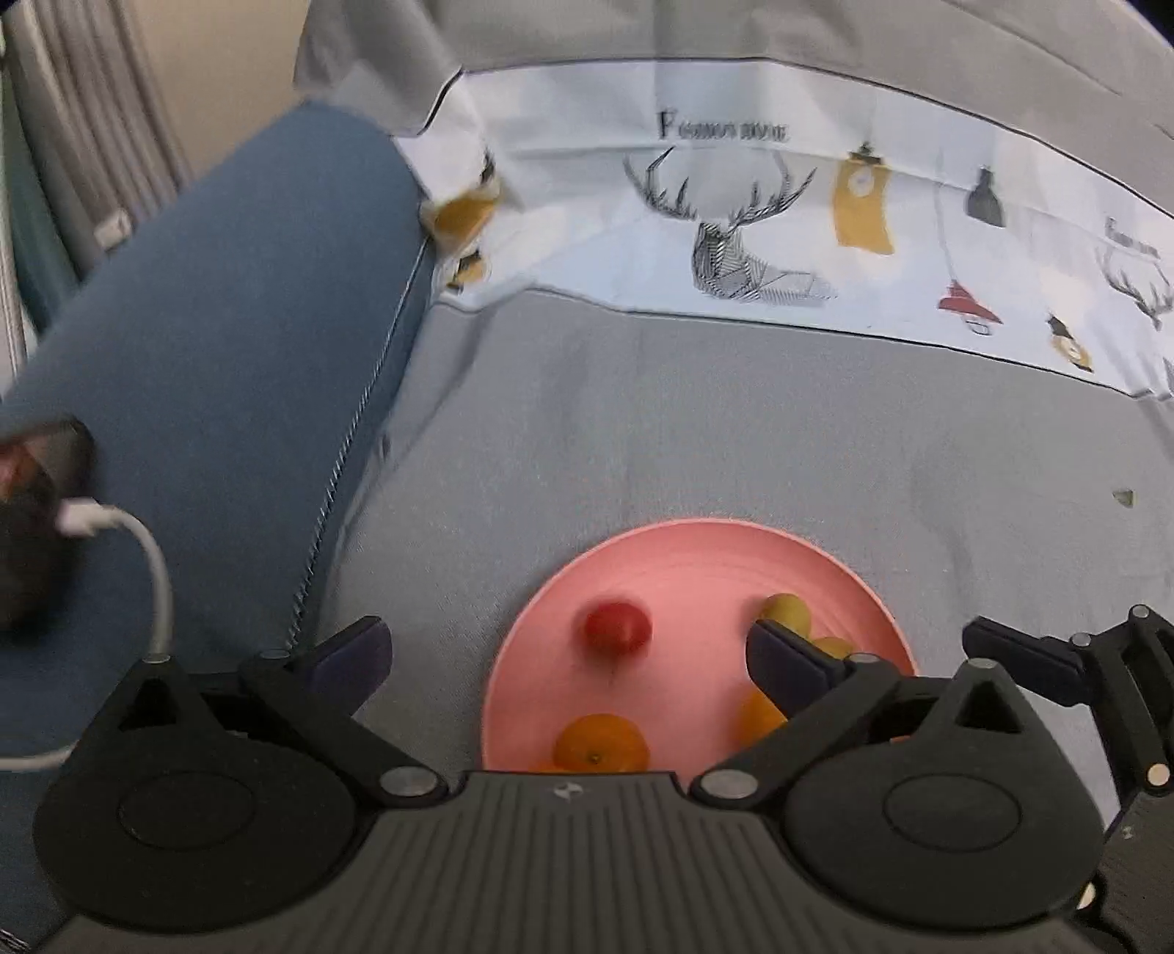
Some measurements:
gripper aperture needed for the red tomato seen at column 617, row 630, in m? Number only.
0.03
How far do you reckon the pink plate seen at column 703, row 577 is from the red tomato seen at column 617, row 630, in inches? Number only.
2
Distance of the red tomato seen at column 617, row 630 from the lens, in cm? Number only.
23
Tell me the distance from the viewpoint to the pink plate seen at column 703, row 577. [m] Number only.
0.26
